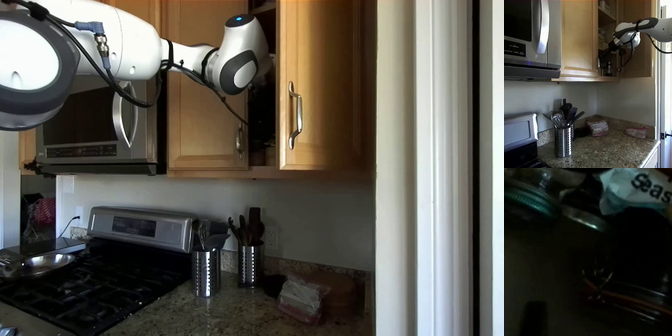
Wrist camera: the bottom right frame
(1) Verify: the spot at pixel column 607, row 228 has smaller depth from the camera than the spot at pixel column 534, row 284.
Solution: Yes.
(2) Is the spot at pixel column 606, row 196 more distant from the camera than 10 centimetres?
Solution: Yes.
(3) How far does the spot at pixel column 563, row 174 lie from the point of view of this shot in cm? Write numbers in words.
Solution: Twenty-seven centimetres.
(4) How far apart are the spot at pixel column 611, row 328 and the spot at pixel column 607, row 228 in real space, point to point in cm? Write numbers in words.
Solution: Eighteen centimetres.
(5) What's the straight distance from the spot at pixel column 563, row 174 over to the spot at pixel column 606, row 196 in cm? Write numbers in words.
Solution: Four centimetres.
(6) Need depth of the spot at pixel column 567, row 207 from the camera. (Unit: cm) Write numbers in words.
Solution: Twenty-eight centimetres.
(7) How far away from the viewer does the spot at pixel column 611, row 328 sit in cm? Write numbers in words.
Solution: Forty-four centimetres.
(8) I want to know how far the spot at pixel column 584, row 330 is from the camera. (Unit: cm) Write numbers in words.
Solution: Forty-three centimetres.
